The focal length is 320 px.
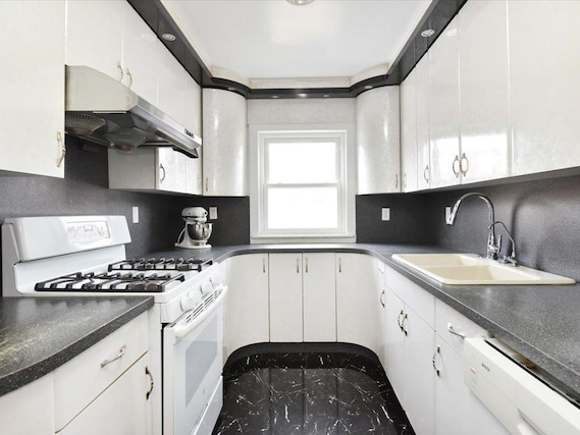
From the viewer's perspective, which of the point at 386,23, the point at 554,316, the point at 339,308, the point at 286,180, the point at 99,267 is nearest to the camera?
the point at 554,316

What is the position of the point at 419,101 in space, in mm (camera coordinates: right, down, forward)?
(913, -819, 2206)

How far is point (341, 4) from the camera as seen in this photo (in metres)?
1.86

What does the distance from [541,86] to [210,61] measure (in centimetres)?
230

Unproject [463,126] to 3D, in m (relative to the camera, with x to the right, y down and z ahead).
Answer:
(0.88, -0.46, 1.59)

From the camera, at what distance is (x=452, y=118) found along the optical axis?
5.60 feet

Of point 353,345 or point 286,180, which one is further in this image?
point 286,180

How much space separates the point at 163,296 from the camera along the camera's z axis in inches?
46.5

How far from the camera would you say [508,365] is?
701 millimetres

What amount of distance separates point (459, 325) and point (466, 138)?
0.98m

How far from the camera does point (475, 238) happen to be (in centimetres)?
206

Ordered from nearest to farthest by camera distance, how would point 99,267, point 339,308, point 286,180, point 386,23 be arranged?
point 99,267
point 386,23
point 339,308
point 286,180

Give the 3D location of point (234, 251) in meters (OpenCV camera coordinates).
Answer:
(-0.43, 0.27, 2.53)

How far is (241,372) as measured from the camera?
233 cm

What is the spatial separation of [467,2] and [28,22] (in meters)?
1.82

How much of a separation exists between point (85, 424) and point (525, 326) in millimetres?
1136

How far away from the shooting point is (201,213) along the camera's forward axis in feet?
8.66

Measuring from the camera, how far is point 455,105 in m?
1.67

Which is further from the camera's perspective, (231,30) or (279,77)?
(279,77)

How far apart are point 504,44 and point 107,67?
5.55 ft

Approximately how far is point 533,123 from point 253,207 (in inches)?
92.0

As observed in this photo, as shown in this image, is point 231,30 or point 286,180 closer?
point 231,30

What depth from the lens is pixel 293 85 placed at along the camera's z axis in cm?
294
